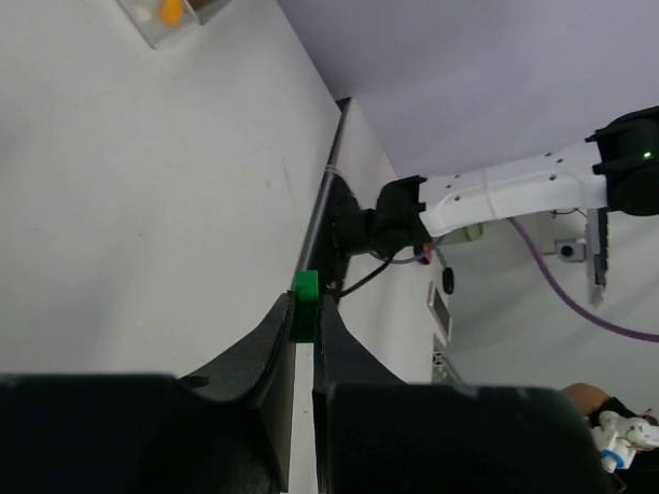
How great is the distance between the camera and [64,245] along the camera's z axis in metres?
0.29

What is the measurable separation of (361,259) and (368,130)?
0.855 ft

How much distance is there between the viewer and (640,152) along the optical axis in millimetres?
408

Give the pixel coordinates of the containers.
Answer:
(180, 13)

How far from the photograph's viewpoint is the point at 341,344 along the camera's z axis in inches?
3.77

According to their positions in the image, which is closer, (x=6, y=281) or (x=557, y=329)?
(x=6, y=281)

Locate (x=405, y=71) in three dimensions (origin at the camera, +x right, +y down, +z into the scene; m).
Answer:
(0.125, -0.289, 0.698)

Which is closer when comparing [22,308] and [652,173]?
[22,308]

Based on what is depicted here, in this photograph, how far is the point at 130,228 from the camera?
0.34m

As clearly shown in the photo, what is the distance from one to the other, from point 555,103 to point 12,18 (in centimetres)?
72.2

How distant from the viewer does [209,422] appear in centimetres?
4.2

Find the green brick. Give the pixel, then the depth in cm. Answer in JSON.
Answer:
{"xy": [305, 284], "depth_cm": 14.3}

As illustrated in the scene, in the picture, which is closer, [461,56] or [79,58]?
[79,58]

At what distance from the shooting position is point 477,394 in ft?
0.11

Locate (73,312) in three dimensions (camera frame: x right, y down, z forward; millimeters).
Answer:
(-177, 45, 286)

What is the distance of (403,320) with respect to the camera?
82.1 centimetres

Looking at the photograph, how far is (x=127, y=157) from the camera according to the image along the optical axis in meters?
0.34

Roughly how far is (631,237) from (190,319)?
1.04 meters

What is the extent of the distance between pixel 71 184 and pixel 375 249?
1.200ft
